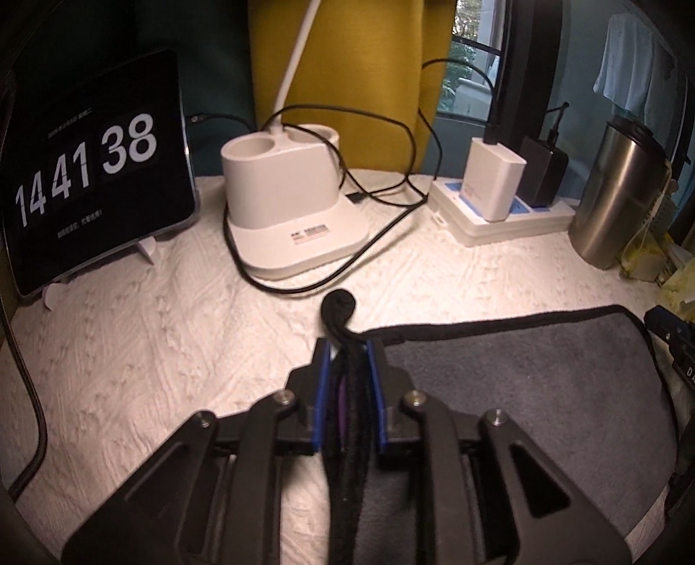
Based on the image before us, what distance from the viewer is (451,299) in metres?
0.165

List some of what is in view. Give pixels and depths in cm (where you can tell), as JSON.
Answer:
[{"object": "power strip", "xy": [484, 232], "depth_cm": 19.7}, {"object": "dark grey towel", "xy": [521, 391], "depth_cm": 11.5}, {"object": "tablet clock", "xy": [96, 174]}]

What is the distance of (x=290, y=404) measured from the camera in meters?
0.075

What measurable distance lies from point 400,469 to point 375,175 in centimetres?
24.9

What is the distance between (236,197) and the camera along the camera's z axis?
17.4 centimetres

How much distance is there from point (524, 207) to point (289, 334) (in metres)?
0.242

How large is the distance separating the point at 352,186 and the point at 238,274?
0.139m

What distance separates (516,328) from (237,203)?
21.3cm

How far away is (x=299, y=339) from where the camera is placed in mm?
142

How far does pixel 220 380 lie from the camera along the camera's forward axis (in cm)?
12.3

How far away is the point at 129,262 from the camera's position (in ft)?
0.571

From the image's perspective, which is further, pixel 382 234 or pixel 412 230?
pixel 412 230

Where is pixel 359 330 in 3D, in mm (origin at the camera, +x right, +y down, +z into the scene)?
(8, 28, 148)

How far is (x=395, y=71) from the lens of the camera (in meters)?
0.154

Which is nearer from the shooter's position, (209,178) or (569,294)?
(569,294)

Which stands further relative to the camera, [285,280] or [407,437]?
[285,280]

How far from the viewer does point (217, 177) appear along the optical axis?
25.8cm

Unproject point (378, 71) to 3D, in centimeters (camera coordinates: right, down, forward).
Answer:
(2.4, -15.7, 15.4)
